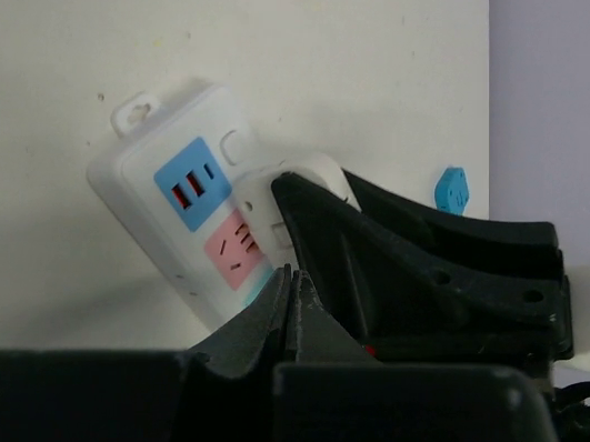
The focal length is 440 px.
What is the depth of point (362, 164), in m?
0.380
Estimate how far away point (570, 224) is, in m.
0.674
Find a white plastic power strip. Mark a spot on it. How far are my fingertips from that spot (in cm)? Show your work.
Where the fingertips would meet: at (293, 278), depth ~ 14.9 cm
White plastic power strip: at (165, 180), depth ~ 19.4 cm
Forward = object depth - fingertip depth = 19.4 - 14.9 = 4.5 cm
Right of the fingertips ~ -5.9 cm
Down from the fingertips ~ -3.9 cm
Distance = sqrt(forward**2 + right**2 + down**2) = sqrt(4.5**2 + (-5.9)**2 + (-3.9)**2) = 8.4 cm
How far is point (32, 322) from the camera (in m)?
0.180
